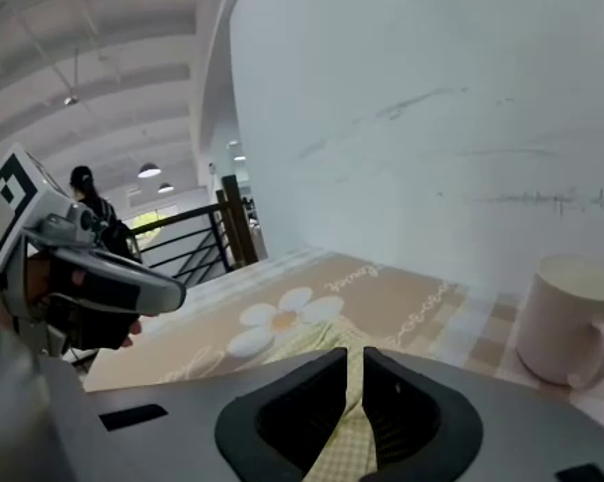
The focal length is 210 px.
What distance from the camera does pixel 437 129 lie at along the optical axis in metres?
0.23

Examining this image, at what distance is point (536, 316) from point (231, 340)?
0.36m

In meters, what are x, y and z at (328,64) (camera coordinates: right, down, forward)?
(0.039, -0.385, 0.374)

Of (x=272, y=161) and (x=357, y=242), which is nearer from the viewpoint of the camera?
(x=357, y=242)

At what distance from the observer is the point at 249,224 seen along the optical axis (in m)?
2.30

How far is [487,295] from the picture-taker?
20.1cm

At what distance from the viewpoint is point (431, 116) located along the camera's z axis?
0.23 meters

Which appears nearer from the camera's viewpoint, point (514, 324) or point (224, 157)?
point (514, 324)

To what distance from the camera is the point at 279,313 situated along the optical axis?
32.5 cm

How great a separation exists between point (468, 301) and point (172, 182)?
5.76 meters

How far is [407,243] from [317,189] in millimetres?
299

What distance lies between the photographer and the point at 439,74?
19.5cm

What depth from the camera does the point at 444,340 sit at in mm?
170

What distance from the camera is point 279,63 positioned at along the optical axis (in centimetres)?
54.9

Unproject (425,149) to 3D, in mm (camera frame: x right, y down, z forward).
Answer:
(174, -137, 251)

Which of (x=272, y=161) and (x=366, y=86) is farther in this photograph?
(x=272, y=161)

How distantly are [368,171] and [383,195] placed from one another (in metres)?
0.06

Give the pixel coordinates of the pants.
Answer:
(336,462)
